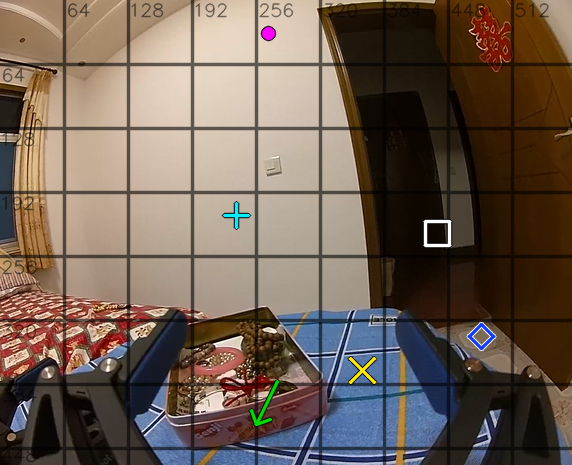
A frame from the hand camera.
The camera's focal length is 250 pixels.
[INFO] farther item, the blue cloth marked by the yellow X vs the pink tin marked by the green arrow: the blue cloth
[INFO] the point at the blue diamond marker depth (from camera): 1018 millimetres
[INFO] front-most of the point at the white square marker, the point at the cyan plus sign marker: the point at the cyan plus sign marker
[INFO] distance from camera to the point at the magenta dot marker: 1233 millimetres
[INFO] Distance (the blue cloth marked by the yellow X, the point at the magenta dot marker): 1746 millimetres
